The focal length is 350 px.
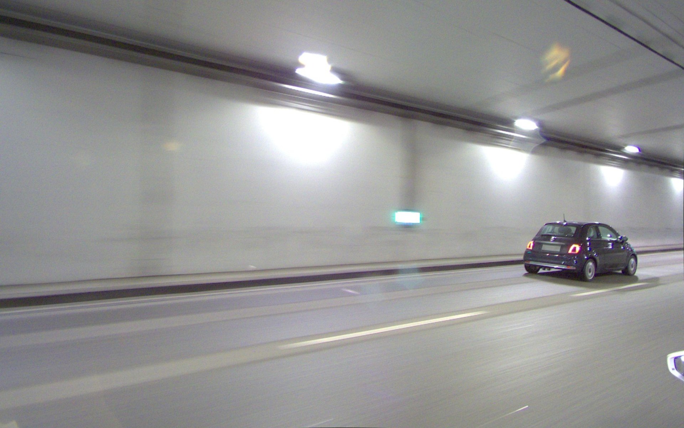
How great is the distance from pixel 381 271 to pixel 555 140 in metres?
11.0

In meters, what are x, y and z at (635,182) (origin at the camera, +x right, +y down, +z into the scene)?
(16.16, -1.83, 19.52)

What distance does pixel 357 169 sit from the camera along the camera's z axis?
1024 cm

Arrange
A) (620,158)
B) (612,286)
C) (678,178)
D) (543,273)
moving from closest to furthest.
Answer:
(612,286)
(543,273)
(620,158)
(678,178)

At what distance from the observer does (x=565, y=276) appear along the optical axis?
8.40 meters

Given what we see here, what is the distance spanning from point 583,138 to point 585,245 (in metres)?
10.4

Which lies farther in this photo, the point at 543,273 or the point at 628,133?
the point at 628,133

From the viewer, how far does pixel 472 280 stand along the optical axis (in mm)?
7804

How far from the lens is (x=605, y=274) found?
9.07 metres

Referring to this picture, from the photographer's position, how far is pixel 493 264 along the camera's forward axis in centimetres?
1054

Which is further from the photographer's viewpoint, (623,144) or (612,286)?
(623,144)

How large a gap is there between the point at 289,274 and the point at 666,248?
1984 cm

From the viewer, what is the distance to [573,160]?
16.2 metres

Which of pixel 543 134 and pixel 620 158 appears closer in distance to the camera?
pixel 543 134

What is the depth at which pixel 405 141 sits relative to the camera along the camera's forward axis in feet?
36.6

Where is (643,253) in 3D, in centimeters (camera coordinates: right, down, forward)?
(1255, 148, 1475)

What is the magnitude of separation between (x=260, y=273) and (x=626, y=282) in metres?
8.31

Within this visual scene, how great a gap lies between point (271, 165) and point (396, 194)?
4.08m

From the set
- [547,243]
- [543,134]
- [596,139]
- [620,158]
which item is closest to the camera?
[547,243]

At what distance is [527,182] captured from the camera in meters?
14.5

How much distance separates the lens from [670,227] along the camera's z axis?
2205cm

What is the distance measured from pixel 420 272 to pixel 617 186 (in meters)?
15.9

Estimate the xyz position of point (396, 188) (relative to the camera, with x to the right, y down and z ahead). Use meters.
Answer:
(1.62, -0.83, 11.00)
